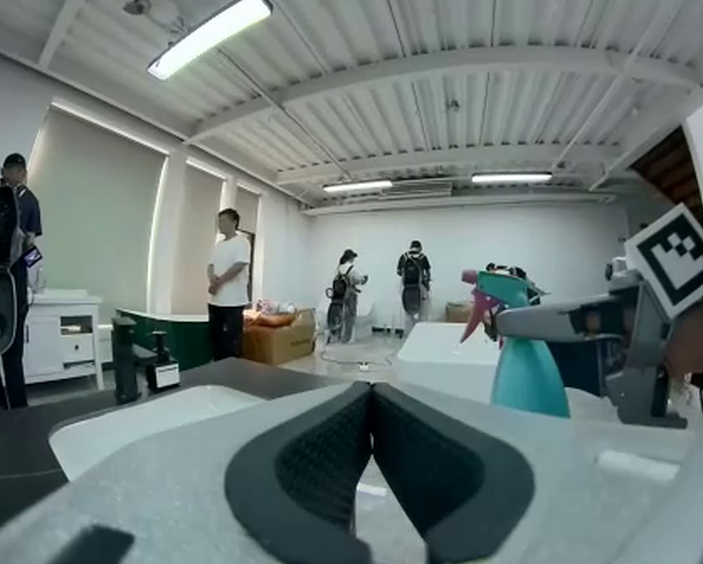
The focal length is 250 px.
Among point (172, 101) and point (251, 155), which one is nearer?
point (172, 101)

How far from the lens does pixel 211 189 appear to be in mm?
3484

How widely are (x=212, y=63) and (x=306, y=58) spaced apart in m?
0.903

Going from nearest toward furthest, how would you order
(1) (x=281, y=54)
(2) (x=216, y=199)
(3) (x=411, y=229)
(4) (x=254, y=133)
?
(1) (x=281, y=54), (4) (x=254, y=133), (2) (x=216, y=199), (3) (x=411, y=229)

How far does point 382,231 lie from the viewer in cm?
498.6

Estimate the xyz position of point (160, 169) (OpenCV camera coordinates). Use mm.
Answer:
(-2514, -1410, 2709)

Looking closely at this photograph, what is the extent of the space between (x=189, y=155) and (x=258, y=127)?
107.6cm

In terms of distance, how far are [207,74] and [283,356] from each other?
3264 mm

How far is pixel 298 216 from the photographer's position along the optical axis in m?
5.322

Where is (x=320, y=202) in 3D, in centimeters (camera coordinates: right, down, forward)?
(-69.4, -172.2, 535.3)

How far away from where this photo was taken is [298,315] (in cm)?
343.1

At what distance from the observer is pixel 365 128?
9.422 ft

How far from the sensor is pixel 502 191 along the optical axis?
13.507 feet

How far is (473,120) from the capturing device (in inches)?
97.05

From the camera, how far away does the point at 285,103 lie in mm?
2126

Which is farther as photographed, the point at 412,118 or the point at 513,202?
the point at 513,202

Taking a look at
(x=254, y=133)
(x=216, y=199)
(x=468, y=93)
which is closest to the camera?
(x=468, y=93)

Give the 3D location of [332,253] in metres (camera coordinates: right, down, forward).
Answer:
(-0.416, -0.607, 5.358)

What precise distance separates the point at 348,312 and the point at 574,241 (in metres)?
4.441

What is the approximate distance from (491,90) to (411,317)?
126.71 inches

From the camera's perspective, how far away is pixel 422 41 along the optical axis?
1484mm

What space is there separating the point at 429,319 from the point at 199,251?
401.0 cm

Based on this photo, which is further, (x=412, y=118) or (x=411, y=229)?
(x=411, y=229)
